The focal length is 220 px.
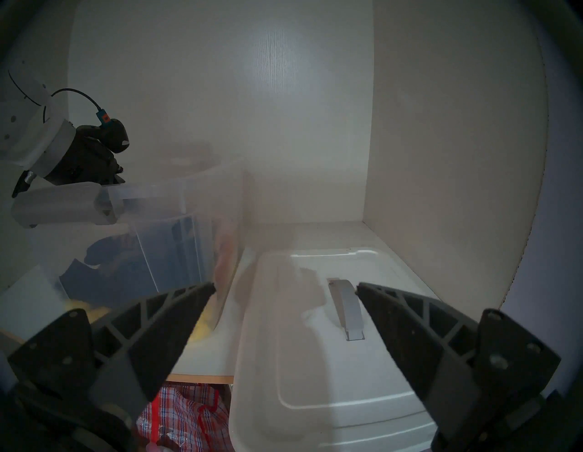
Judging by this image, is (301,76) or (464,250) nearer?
(464,250)

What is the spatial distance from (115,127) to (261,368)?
36.2cm

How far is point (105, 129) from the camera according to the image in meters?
0.254

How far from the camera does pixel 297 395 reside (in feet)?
0.702

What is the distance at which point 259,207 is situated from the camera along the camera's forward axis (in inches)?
28.06

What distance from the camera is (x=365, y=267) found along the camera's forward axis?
0.459 m

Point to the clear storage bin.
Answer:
(176, 201)

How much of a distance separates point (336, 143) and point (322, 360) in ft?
1.894

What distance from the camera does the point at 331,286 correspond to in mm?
384

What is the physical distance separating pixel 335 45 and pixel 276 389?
763 millimetres

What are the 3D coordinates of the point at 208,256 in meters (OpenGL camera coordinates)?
(-0.099, -0.042, -0.272)

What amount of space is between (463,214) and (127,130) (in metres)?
0.858

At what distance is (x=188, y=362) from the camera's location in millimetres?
262

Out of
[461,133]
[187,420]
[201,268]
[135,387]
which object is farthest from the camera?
[187,420]

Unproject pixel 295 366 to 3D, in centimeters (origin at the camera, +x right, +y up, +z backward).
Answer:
(0.8, -17.0, -24.9)

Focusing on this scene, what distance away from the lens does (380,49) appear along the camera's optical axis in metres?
0.526

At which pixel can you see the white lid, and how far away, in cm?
[331, 362], 25.1 cm

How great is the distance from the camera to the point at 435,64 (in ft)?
1.095

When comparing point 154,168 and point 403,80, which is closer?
point 403,80
